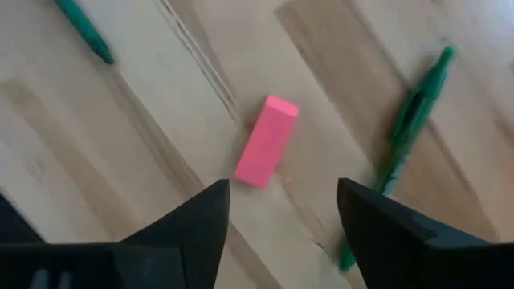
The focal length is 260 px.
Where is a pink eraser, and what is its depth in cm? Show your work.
Pixel: (261, 156)
Edges: (249, 183), (285, 101)
Span in the image = √((285 - 249)² + (183 - 101)²) = 90 px
Real span ≈ 5.1 cm
Depth = focal length · real span / span in the image = 260 · 5.1 / 90 = 14.7 cm
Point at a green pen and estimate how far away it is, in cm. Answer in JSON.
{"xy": [423, 96], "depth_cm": 14.9}
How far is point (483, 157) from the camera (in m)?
0.157
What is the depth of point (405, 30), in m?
0.146
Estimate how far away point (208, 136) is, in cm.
15.0
